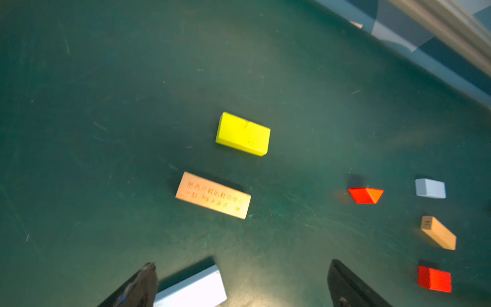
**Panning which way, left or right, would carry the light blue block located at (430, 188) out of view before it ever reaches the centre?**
left

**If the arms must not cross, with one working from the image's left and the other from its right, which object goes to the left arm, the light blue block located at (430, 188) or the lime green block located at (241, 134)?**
the lime green block

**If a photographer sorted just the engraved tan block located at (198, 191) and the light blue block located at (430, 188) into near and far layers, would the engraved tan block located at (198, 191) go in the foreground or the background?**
the foreground

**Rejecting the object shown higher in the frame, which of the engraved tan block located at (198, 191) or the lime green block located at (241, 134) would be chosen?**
the engraved tan block

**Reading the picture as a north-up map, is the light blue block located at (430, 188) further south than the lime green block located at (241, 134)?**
yes

